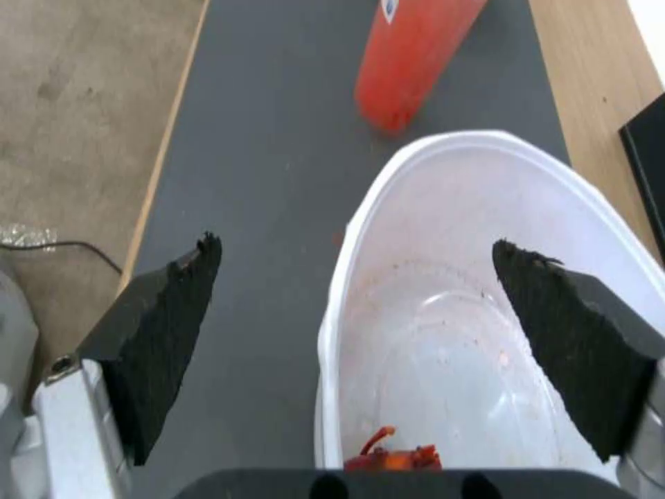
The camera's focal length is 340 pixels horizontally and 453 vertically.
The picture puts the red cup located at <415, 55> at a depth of 242 mm.
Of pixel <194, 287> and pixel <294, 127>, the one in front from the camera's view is pixel <194, 287>.
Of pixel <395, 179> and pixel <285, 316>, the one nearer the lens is pixel <395, 179>.
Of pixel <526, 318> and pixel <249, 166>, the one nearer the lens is pixel <526, 318>.
